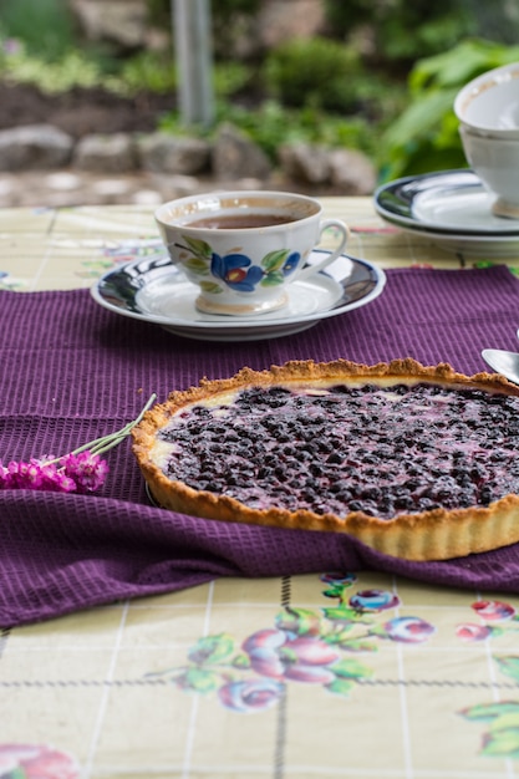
Query: The white saucer at [183, 317], length end to end?
(A) 0.323 m
(B) 0.153 m
Result: (B) 0.153 m
Query: Actual length of the white teacup at [244, 245], please.
(A) 0.054 m
(B) 0.092 m
Result: (B) 0.092 m
Query: What depth would a depth sensor at the camera report for the white teacup at [244, 245]?
(A) 0.858 m
(B) 0.410 m
(C) 0.094 m
(D) 0.196 m
Result: (A) 0.858 m
Query: The white saucer at [183, 317] from the white teacup at [244, 245], distance?
(A) 0.012 m
(B) 0.005 m
(C) 0.054 m
(D) 0.025 m
Result: (C) 0.054 m
Query: Depth to the white saucer at [183, 317], please.
(A) 1.678 m
(B) 0.882 m
Result: (B) 0.882 m
